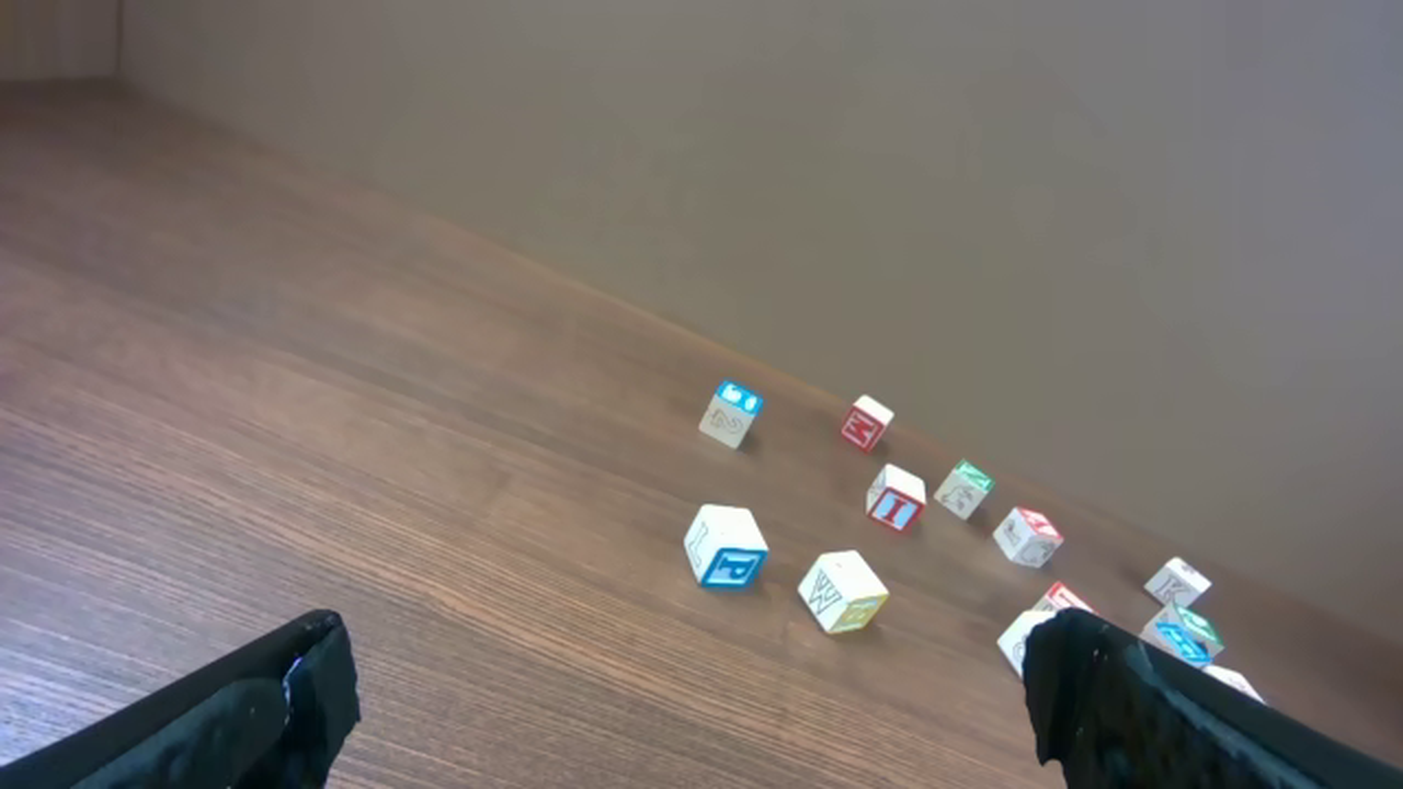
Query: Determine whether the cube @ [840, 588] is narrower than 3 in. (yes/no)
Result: yes
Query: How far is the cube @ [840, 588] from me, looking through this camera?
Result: 0.367 m
